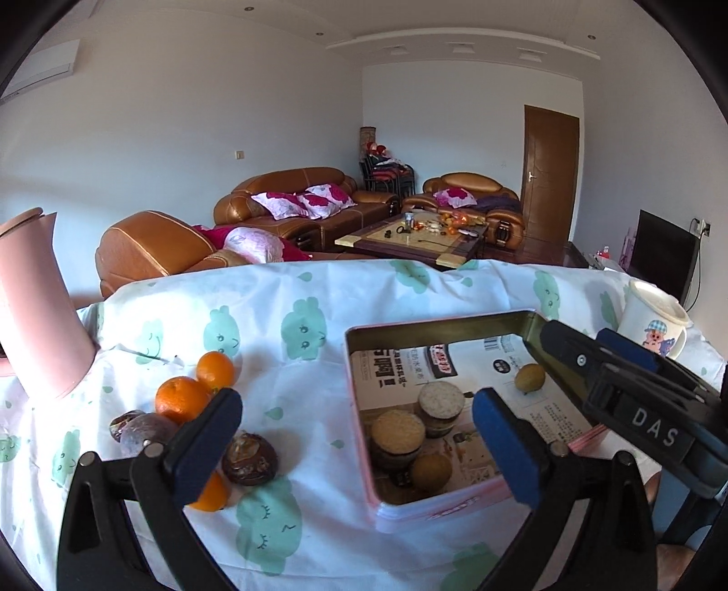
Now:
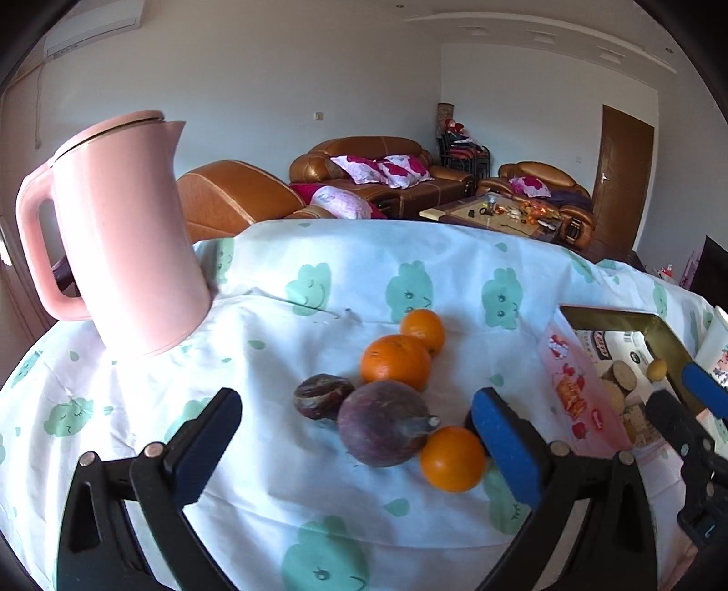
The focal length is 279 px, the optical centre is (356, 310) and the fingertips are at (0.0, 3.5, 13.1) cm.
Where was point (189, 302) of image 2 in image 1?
[76, 359]
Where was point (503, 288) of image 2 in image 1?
[302, 319]
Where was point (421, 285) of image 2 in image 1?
[228, 328]
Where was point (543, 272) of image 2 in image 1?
[354, 293]
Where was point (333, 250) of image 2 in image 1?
[164, 305]
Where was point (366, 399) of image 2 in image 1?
[127, 426]
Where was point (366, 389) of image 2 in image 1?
[132, 419]
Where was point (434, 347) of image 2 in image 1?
[217, 384]
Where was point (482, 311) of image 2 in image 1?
[283, 344]
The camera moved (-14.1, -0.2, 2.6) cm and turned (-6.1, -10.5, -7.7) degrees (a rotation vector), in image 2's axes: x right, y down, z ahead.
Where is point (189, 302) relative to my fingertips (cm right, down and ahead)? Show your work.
In image 1: (76, 359)
Lens distortion: too large to triangulate
Estimated depth ~ 23.8 cm
Right of the camera ~ -16.3 cm
Down from the camera ~ -0.8 cm
Offset = (right, down, depth) - fingertips = (-16.3, -0.8, 23.8) - (0.0, 3.5, 13.1) = (-16.3, -4.3, 10.7) cm
Would closing now pinch that exact spot? no
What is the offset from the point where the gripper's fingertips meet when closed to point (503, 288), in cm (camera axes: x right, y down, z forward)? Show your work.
In image 1: (302, 319)
Lens distortion: too large to triangulate
Estimated depth ~ 24.1 cm
Right of the camera ~ 14.2 cm
Down from the camera ~ -2.1 cm
Offset = (right, down, depth) - fingertips = (14.2, -2.1, 24.1) - (0.0, 3.5, 13.1) = (14.2, -5.6, 11.0) cm
Would closing now pinch that exact spot? no
